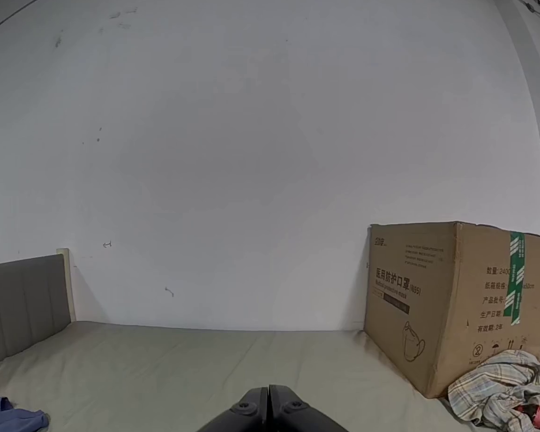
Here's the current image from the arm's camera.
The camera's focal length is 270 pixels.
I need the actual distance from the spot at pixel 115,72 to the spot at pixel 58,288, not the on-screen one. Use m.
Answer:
That's roughly 1.164 metres.
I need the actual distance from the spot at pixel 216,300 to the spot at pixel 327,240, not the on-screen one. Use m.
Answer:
I'd say 0.566 metres.
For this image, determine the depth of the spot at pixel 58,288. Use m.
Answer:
Around 1.007 metres.
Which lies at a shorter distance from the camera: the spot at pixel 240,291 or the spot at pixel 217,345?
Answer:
The spot at pixel 217,345 is closer.
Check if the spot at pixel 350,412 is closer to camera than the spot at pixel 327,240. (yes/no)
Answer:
yes
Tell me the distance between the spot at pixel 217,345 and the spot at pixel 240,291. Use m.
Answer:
Close to 0.284 metres.
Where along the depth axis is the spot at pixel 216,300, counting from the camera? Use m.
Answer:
Roughly 1.136 metres from the viewpoint.
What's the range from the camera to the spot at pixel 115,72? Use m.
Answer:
Its depth is about 1.208 metres.
